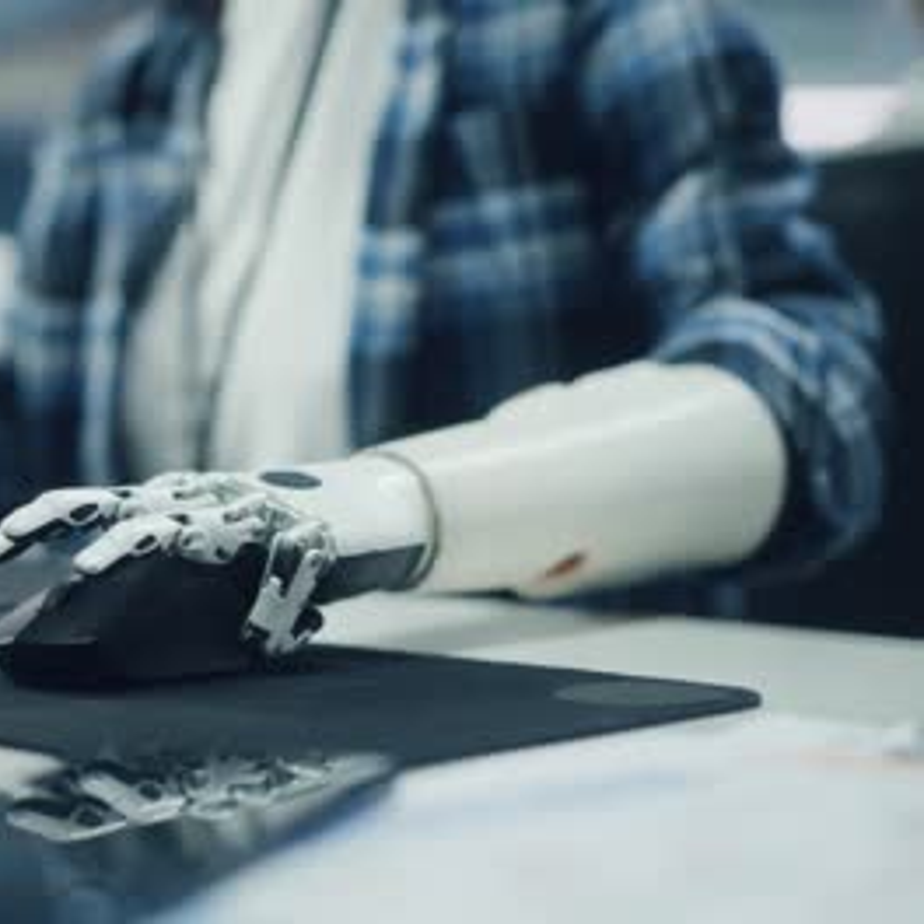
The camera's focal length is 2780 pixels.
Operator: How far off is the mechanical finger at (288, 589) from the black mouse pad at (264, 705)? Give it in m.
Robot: 0.07 m
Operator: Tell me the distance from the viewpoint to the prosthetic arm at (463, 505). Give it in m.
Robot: 1.05 m
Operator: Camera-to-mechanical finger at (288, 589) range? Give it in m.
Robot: 0.94 m
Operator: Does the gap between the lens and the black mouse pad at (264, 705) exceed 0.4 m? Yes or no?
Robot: Yes
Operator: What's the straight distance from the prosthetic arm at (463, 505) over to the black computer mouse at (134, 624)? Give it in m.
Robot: 0.20 m
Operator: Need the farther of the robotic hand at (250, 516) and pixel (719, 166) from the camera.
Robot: Pixel (719, 166)
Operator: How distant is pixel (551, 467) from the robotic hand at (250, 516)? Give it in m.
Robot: 0.21 m
